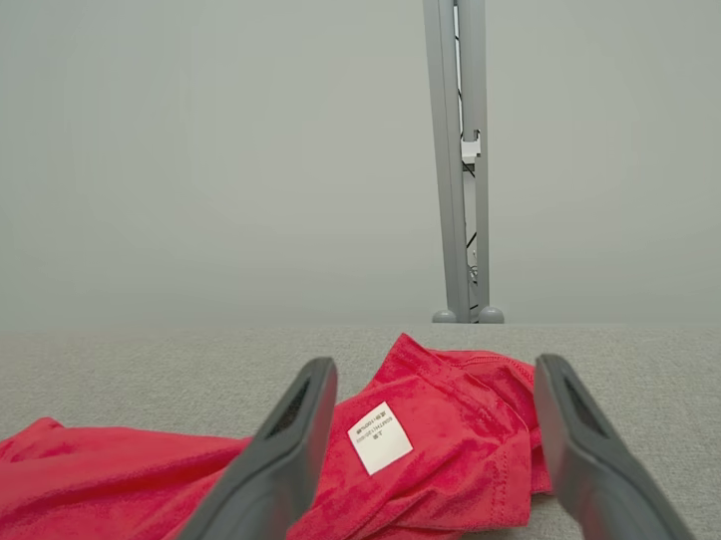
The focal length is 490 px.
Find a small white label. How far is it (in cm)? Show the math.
Location: (378, 438)
Opposite edges: (364, 415), (392, 461)
Size in the image = √((392 - 364)² + (461 - 415)²) = 54 px
True size ≈ 2.8 cm
Distance = focal length · true size / size in the image = 490 · 2.8 / 54 = 25.4 cm
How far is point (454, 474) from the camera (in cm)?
23.3
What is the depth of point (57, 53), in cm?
66.7
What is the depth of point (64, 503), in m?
0.228
